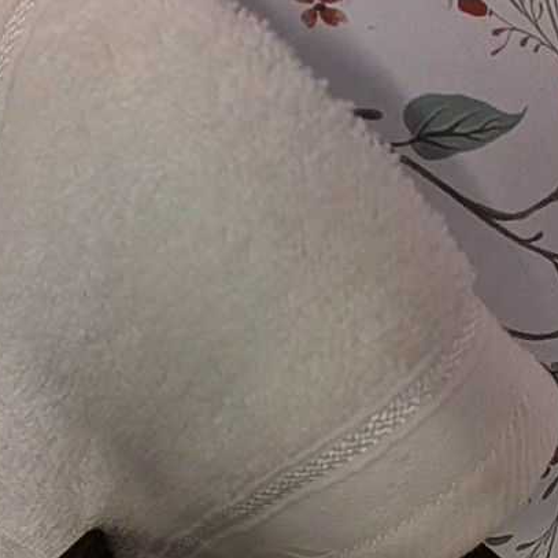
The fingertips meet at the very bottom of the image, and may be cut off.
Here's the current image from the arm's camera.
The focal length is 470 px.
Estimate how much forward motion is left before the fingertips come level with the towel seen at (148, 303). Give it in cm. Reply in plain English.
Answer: Approximately 1.2 cm.
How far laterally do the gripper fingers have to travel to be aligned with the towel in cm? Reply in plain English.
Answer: Best guess: 2.2 cm left.
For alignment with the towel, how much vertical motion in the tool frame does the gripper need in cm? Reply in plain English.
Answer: Shift 5.5 cm up to line up.
